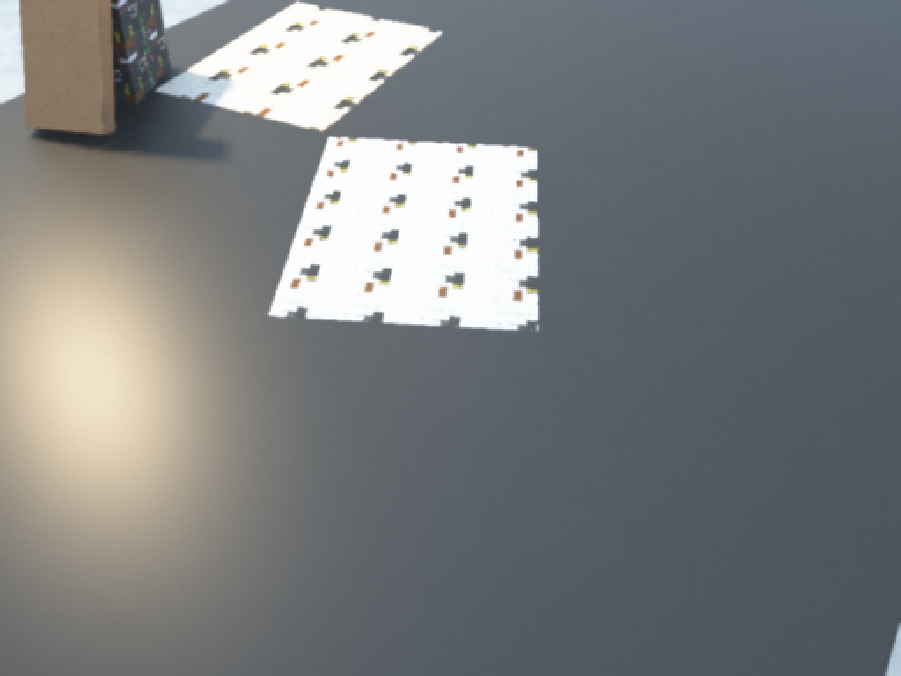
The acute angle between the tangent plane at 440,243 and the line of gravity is 90°.
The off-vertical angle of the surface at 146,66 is 0°.
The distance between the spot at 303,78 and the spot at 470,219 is 342mm.
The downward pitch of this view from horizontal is 39°.
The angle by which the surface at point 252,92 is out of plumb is 90°.
